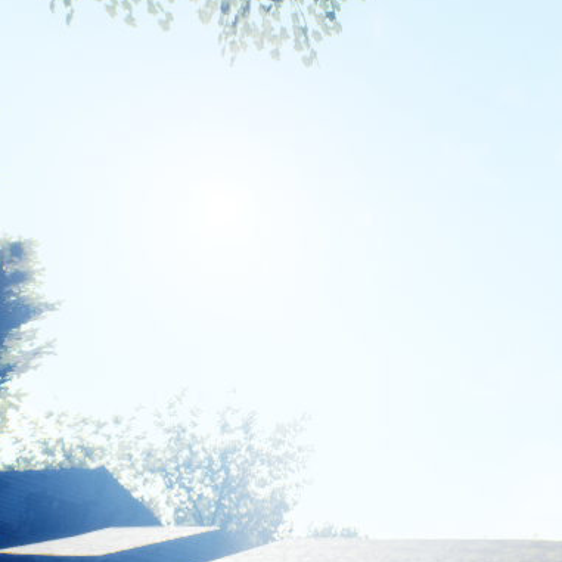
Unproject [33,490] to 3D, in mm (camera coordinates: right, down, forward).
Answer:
(-13136, 11438, 25102)

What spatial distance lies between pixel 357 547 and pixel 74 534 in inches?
566

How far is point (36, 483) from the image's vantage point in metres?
25.3

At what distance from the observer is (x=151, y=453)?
51.0m

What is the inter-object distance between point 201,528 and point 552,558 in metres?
14.8

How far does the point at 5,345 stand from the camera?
17873mm

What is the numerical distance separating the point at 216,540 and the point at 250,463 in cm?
2560

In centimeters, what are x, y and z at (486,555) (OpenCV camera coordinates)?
(695, 931, 1425)

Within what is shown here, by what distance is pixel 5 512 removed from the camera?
77.7ft

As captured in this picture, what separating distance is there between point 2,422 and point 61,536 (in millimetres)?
9372

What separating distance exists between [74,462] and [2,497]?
1889 inches

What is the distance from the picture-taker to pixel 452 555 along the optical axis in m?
14.7

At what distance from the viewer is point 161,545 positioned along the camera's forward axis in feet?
59.8

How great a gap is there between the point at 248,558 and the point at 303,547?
8.38 feet

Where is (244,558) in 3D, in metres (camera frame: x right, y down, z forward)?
(-1.40, 10.98, 17.34)

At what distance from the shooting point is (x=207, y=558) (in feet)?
67.6

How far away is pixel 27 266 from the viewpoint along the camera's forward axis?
2049cm

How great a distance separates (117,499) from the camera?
94.9 feet
